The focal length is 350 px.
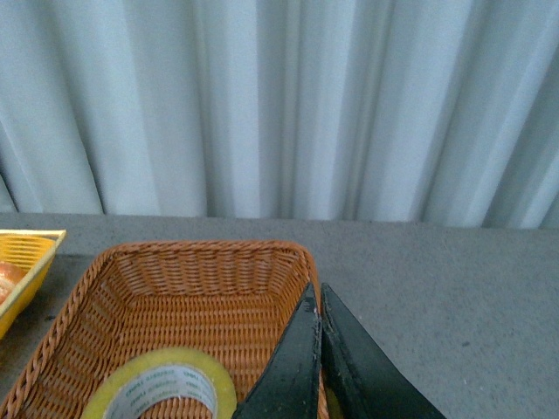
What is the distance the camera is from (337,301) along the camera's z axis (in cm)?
8.8

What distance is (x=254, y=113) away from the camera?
0.490 m

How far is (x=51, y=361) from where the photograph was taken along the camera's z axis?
0.947 feet

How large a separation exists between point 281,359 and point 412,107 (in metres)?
0.497

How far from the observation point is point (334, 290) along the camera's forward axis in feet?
1.459

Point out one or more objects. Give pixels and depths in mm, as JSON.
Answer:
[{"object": "basket", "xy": [188, 279], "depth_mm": 407}]

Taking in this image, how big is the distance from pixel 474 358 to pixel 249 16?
1.532 feet

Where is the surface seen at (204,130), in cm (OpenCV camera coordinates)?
(-11.4, -12.6, 52.6)

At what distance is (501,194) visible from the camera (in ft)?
1.902

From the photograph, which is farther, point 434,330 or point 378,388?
point 434,330

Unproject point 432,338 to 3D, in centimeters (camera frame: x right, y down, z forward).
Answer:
(17.0, 13.8, 38.3)

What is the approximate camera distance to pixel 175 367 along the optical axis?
282 millimetres

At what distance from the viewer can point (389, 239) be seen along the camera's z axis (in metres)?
0.547

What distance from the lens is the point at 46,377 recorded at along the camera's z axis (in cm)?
27.9

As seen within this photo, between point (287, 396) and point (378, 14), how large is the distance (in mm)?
500

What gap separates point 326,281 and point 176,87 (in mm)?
328

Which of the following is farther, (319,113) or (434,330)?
(319,113)

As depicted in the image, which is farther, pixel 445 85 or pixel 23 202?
pixel 23 202
